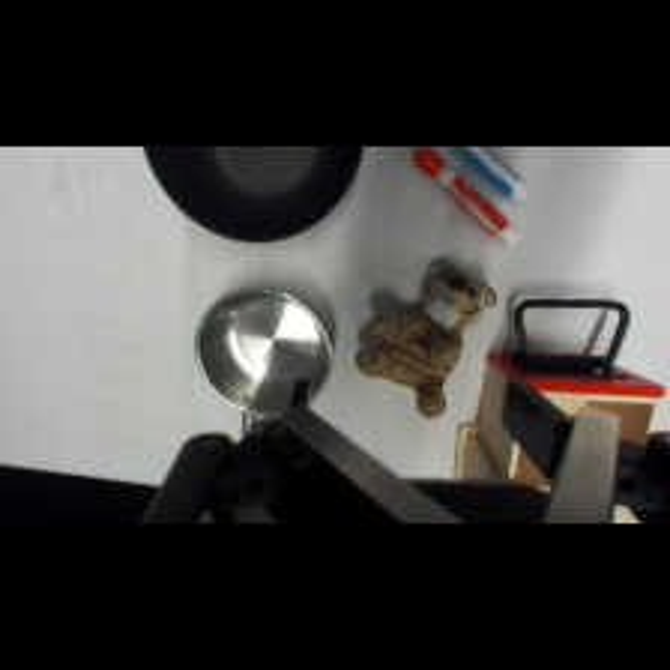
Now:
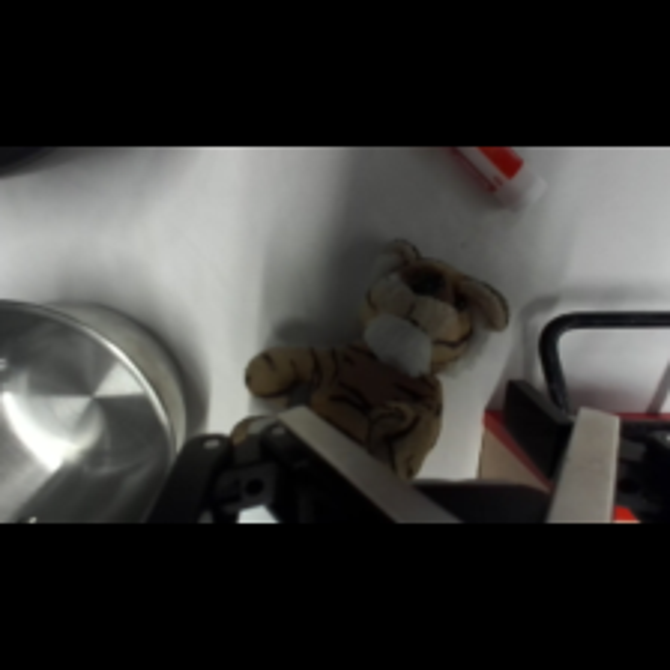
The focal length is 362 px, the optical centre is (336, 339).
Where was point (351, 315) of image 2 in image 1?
[413, 298]
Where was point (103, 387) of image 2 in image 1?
[280, 334]
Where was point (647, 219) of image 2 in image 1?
[575, 249]
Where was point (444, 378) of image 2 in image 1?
[463, 331]
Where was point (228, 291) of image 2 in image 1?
[350, 284]
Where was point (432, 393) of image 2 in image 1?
[457, 337]
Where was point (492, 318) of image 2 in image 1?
[488, 301]
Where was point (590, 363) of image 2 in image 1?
[545, 326]
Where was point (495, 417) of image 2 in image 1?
[490, 355]
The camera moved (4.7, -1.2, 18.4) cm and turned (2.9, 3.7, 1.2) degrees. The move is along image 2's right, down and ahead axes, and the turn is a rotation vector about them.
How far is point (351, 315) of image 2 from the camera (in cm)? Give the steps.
Same point in image 1: (413, 298)
Lens distortion: small
Without the rotation = (413, 298) rotated by (-2.9, -3.7, -1.2) degrees = (388, 316)
Parallax in x = 388 − 351 = 37 px
Pixels from centre = 388 − 336 = 52 px
Depth = (focal length × move right − pixels from centre × move ahead) ÷ parallax = (362 × 4.7 − 52 × 18.4) ÷ 37 = (1701.4 − 956.8) ÷ 37 = 744.6 ÷ 37 = 20.1 cm
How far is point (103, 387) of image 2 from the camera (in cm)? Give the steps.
Same point in image 1: (280, 334)
Lens distortion: small
Without the rotation = (280, 334) rotated by (-2.9, -3.7, -1.2) degrees = (256, 354)
Parallax in x = 256 − 103 = 153 px
Pixels from centre = 256 − 336 = -80 px
Depth = (focal length × move right − pixels from centre × move ahead) ÷ parallax = (362 × 4.7 − (-80) × 18.4) ÷ 153 = (1701.4 − (-1472)) ÷ 153 = 3173.4 ÷ 153 = 20.7 cm
